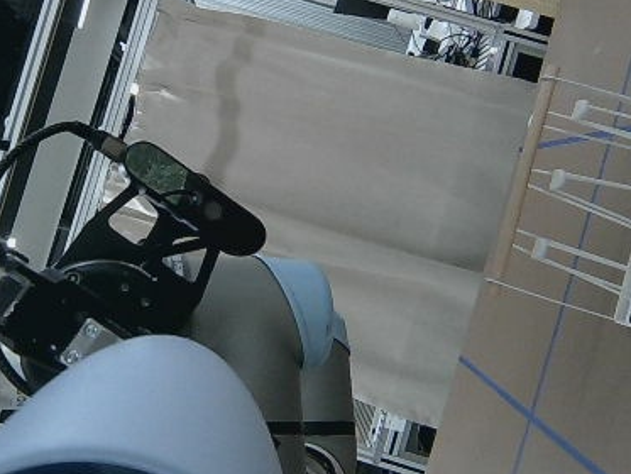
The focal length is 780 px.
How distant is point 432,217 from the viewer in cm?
207.2

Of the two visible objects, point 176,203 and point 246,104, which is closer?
point 176,203

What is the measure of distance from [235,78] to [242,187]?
29.3 centimetres

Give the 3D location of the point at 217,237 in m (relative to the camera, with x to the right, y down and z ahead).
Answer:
(-0.051, 0.001, 0.404)

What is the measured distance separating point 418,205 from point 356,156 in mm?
205

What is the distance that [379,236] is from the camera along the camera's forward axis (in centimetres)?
206.9

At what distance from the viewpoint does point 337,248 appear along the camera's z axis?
2.051 meters

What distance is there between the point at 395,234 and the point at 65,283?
67.61 inches

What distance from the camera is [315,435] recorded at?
2.202 feet

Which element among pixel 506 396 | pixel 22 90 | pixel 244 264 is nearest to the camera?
pixel 244 264

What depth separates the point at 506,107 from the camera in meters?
2.069

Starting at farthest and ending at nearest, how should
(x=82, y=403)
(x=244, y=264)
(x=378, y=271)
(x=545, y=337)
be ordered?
(x=378, y=271) > (x=545, y=337) > (x=244, y=264) > (x=82, y=403)

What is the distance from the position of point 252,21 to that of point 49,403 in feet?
6.640

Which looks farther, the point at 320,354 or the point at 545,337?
the point at 545,337

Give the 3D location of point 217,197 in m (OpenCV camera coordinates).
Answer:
(-0.051, -0.020, 0.401)

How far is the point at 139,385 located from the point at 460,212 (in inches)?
77.59

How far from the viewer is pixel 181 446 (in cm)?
13.1

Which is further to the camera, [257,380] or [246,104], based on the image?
[246,104]

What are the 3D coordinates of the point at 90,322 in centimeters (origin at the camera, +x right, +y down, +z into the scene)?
(-11.3, 4.3, 38.8)

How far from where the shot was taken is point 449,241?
207.4cm

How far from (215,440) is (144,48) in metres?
2.038

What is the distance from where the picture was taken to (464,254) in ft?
6.810

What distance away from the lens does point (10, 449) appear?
0.399 feet
